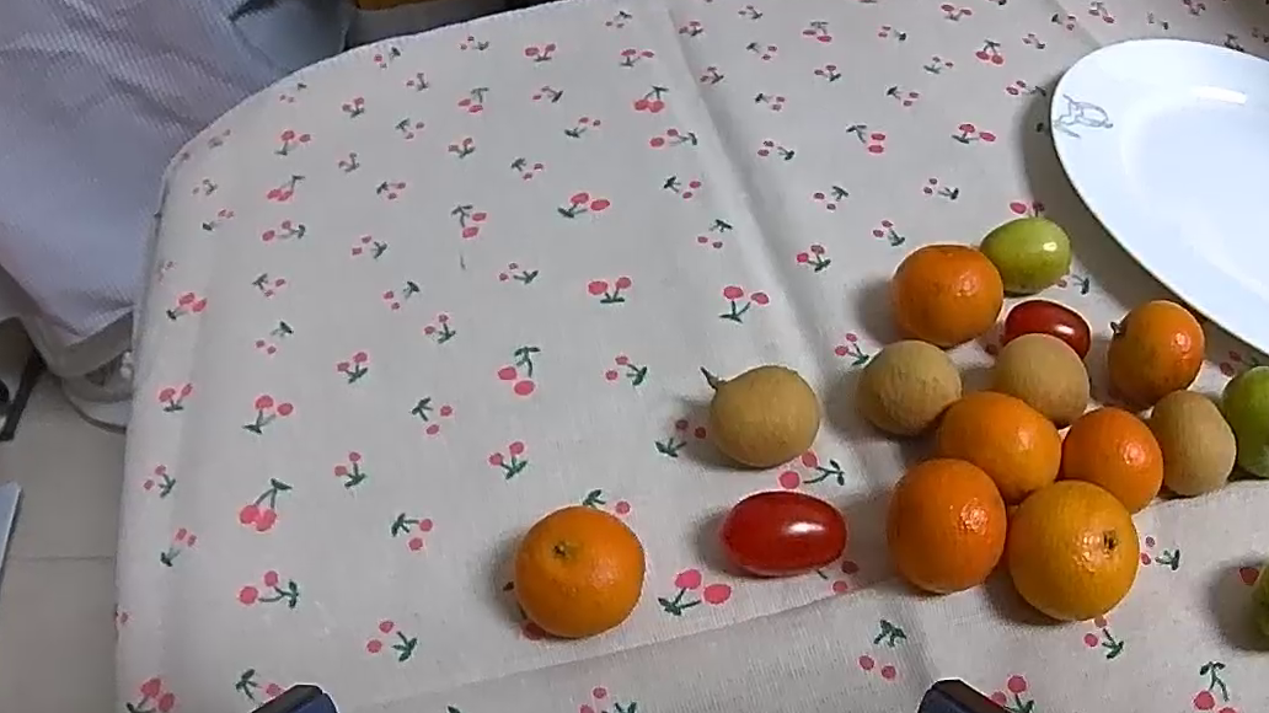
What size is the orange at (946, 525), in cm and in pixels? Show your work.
Actual span: about 3.2 cm
Endpoints: (946, 459), (946, 593)
Span in the image = 593 - 459 = 134 px
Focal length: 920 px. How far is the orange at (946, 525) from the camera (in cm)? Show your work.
Distance = focal length * actual span / span in the image = 920 * 3.2 / 134 = 22.0 cm
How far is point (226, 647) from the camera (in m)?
0.23
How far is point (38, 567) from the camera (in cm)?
67.6
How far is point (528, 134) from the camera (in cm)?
34.9
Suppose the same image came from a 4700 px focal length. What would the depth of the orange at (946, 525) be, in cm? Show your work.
Distance = focal length * actual span / span in the image = 4700 * 3.2 / 134 = 112.2 cm
